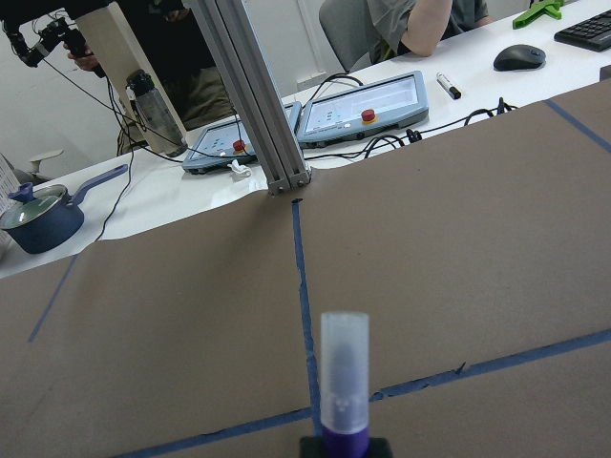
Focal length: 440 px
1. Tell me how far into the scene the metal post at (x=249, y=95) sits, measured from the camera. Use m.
0.598 metres
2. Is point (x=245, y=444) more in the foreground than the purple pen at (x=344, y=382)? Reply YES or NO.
NO
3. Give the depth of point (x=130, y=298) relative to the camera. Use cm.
61.6 centimetres
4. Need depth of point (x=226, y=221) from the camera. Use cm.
69.1 centimetres
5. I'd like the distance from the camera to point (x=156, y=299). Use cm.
59.6 centimetres
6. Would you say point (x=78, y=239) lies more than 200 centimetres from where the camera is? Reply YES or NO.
NO
